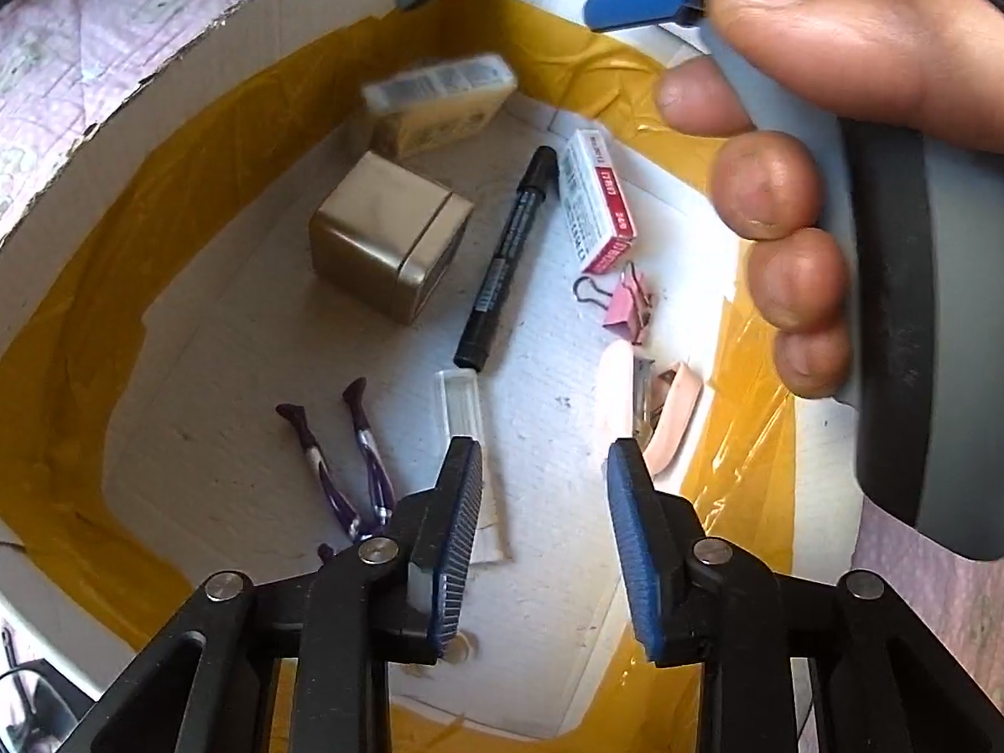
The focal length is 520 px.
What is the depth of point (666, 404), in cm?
22.5
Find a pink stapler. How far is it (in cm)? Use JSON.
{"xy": [660, 409], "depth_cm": 22.5}
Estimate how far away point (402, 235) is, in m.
0.190
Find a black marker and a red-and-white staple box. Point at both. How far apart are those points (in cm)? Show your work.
Black marker: pixel (509, 258), depth ≈ 24.3 cm
Red-and-white staple box: pixel (599, 199), depth ≈ 24.4 cm
Difference in the image plane ≈ 5.2 cm
Depth difference = 24.4 − 24.3 = 0.1 cm
Total distance = √(difference in the image plane² + depth difference²) = √(5.2² + 0.1²) = 5.2 cm
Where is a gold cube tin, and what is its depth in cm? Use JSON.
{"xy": [392, 233], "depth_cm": 18.9}
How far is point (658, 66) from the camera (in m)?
0.237
